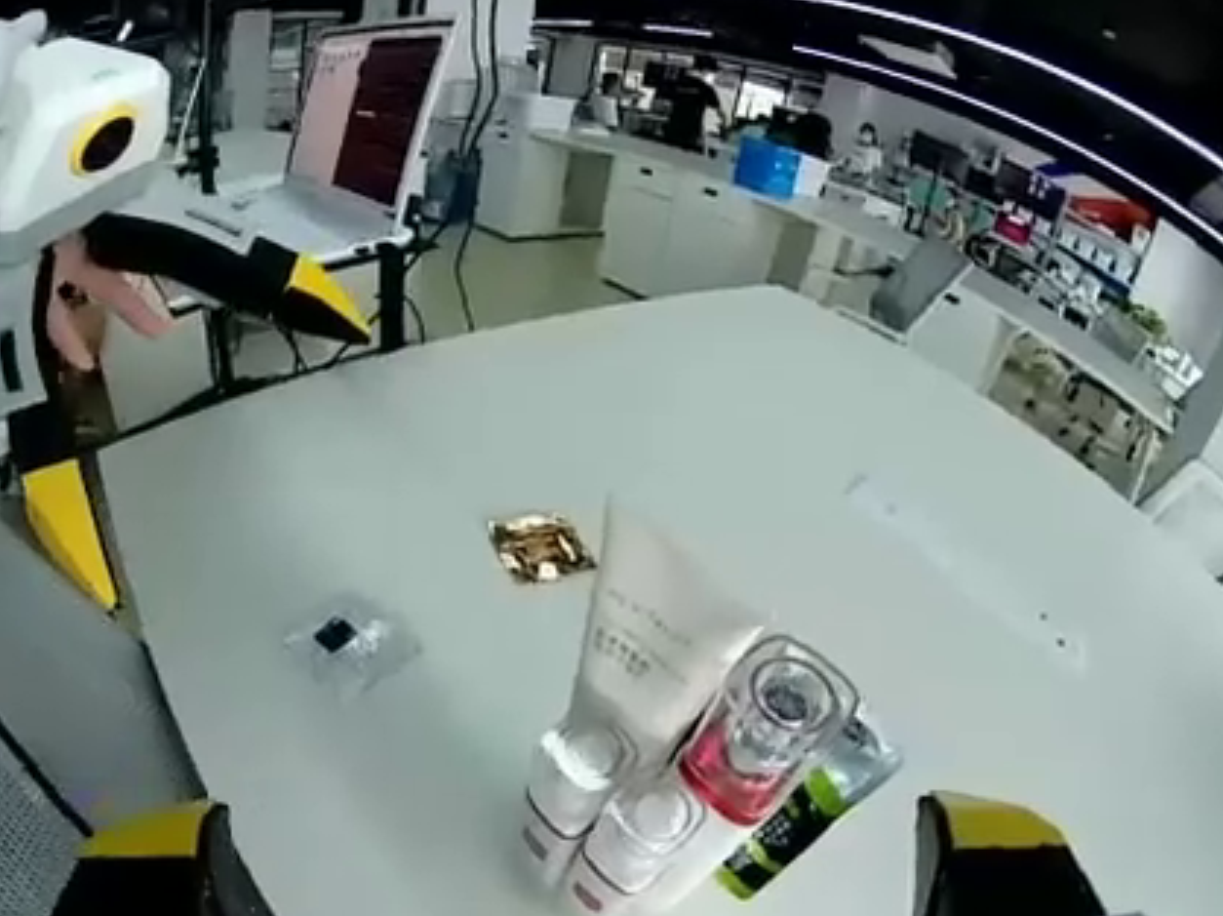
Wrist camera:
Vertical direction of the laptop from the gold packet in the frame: up
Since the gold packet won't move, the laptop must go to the right in the image to meet it.
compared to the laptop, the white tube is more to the right in this shot.
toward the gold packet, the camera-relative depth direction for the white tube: farther
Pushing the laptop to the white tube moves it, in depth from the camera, closer
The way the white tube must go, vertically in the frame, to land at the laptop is up.
